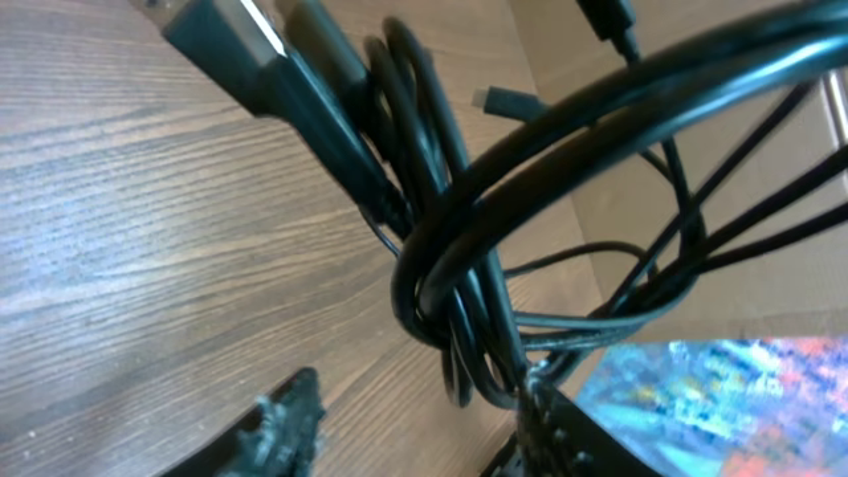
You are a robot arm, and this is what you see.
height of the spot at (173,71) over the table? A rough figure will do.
0 inches
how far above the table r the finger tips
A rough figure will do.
12 inches
